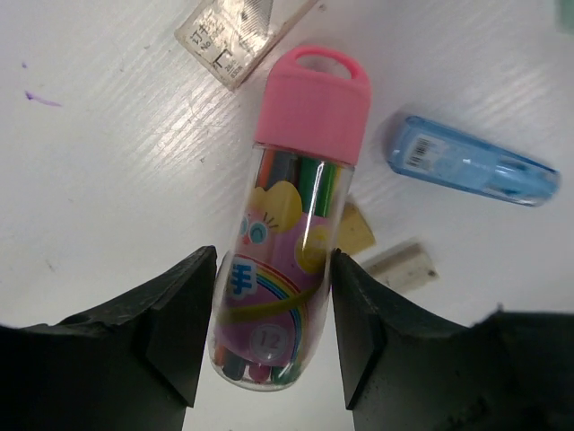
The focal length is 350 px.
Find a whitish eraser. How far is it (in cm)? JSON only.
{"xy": [402, 265], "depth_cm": 19.1}
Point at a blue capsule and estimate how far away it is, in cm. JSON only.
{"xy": [472, 166], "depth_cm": 16.1}
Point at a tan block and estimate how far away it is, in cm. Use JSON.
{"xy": [354, 229], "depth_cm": 17.9}
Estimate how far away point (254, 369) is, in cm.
13.4
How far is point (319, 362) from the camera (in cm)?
23.9
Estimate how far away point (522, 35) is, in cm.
14.7
